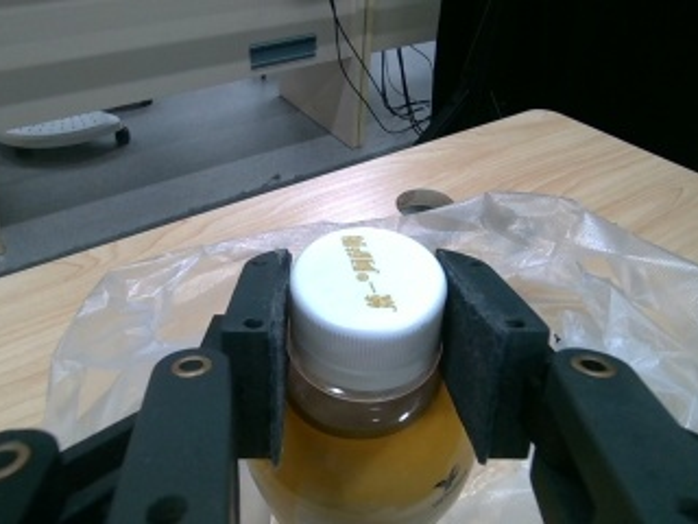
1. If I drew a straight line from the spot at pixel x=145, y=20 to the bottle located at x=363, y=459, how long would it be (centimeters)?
Straight line: 128.7 centimeters.
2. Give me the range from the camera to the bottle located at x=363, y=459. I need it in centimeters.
Roughly 8.0 centimeters.
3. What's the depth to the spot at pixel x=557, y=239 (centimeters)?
Estimated at 24.5 centimeters.
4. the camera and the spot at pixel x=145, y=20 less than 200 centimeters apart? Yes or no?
Yes.
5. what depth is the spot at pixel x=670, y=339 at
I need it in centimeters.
It's roughly 23.6 centimeters from the lens.
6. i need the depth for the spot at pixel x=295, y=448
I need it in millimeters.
84 millimeters.
